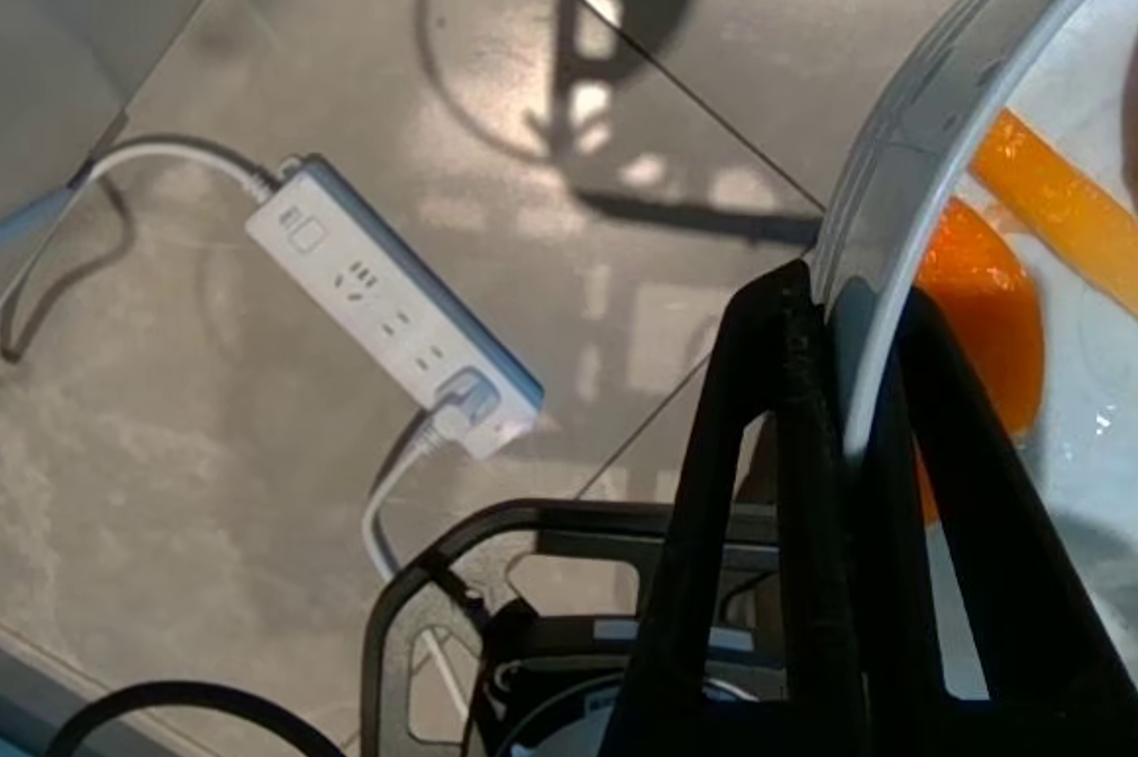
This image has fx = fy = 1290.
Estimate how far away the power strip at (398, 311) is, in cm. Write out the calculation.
Physical size ≈ 20.8 cm
Endpoints: (280, 189), (517, 434)
Apparent size = √((517 − 280)² + (434 − 189)²) = 341 px
Distance = focal length × physical size ÷ apparent size = 1290 × 20.8 ÷ 341 = 78.7 cm
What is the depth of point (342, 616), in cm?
92.0
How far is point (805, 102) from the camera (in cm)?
78.5
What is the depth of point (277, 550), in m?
0.891
